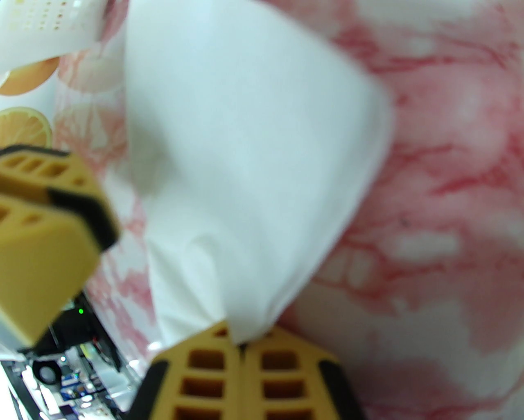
If every pixel's x were replaced by width minus x, which side would the white basket at 62,18 land on, left or right?
right
If the camera rolled a full turn around its lens axis, which side of the image would the white basket at 62,18 be on, right or left?
left
